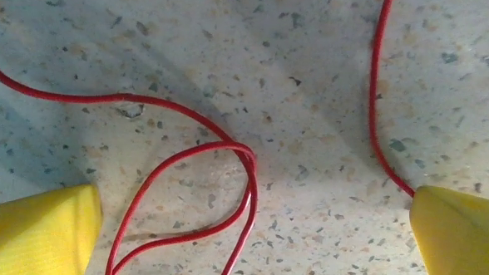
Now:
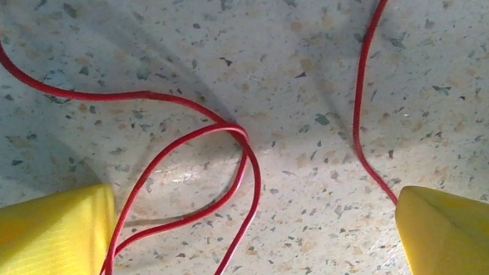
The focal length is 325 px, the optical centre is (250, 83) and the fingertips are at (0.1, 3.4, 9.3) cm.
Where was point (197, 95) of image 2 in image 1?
[263, 115]
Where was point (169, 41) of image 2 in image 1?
[237, 59]
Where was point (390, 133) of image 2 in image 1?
[478, 164]
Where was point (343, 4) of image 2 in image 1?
[429, 20]
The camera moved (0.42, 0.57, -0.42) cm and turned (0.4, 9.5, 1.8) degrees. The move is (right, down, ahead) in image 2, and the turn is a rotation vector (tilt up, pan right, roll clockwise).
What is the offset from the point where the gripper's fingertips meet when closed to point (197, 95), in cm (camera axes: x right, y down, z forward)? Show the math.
Same point in image 1: (263, 115)
Lens distortion: small
Without the rotation = (263, 115) rotated by (-0.4, -9.5, -1.8) degrees = (210, 118)
Parallax in y = 118 - 95 = 23 px
Pixels from centre = 118 - 83 = 35 px
Depth = (focal length * move down - pixels from centre * move ahead) / parallax = (325 * 0.57 - 35 * (-0.42)) / 23 = (185.25 - (-14.7)) / 23 = 199.95 / 23 = 8.7 cm
Right of the camera = (x - centre x) * depth / focal length = (197 - 250) * 8.7 / 325 = -1.4 cm
Down from the camera = (y - centre y) * depth / focal length = (95 - 83) * 8.7 / 325 = 0.3 cm
Offset = (right, down, depth) - fingertips = (-1.4, 0.3, 8.7) - (0.1, 3.4, 9.3) = (-1.5, -3.1, -0.6) cm
Between the fingers? no
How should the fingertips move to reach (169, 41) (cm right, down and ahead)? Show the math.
Same point in image 1: (237, 59)
Lens distortion: small
Without the rotation = (237, 59) rotated by (-0.4, -9.5, -1.8) degrees = (181, 62)
Parallax in y = 62 - 41 = 21 px
Pixels from centre = 62 - 83 = -21 px
Depth = (focal length * move down - pixels from centre * move ahead) / parallax = (325 * 0.57 - (-21) * (-0.42)) / 21 = (185.25 - 8.82) / 21 = 176.43 / 21 = 8.4 cm
Right of the camera = (x - centre x) * depth / focal length = (169 - 250) * 8.4 / 325 = -2.1 cm
Down from the camera = (y - centre y) * depth / focal length = (41 - 83) * 8.4 / 325 = -1.1 cm
Offset = (right, down, depth) - fingertips = (-2.1, -1.1, 8.4) - (0.1, 3.4, 9.3) = (-2.2, -4.5, -0.9) cm
Between the fingers? no
